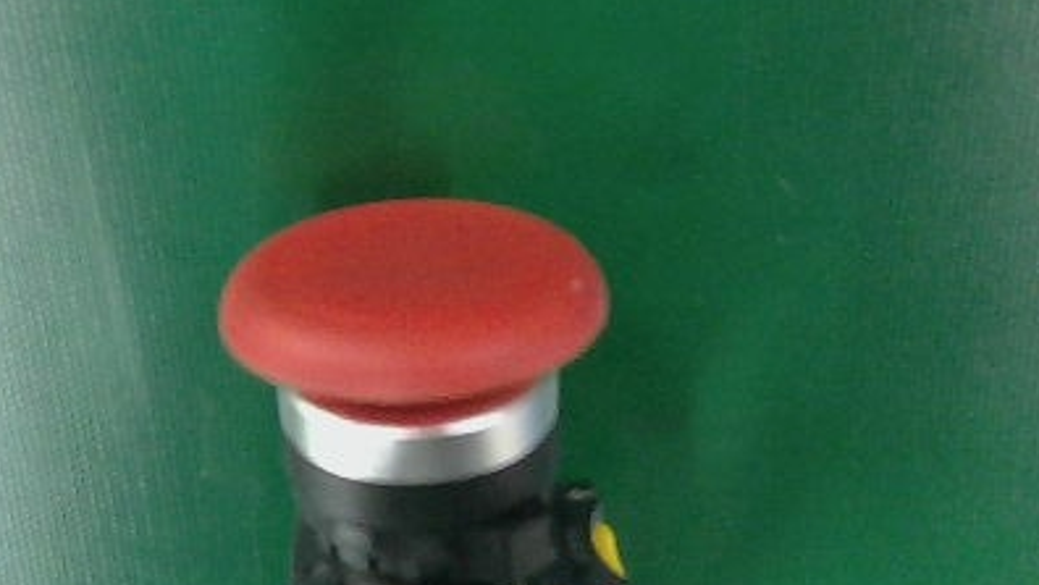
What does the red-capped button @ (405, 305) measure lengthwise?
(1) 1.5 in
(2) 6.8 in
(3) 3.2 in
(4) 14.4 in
1
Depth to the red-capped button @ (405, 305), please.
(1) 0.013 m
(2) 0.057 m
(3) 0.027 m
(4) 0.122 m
4
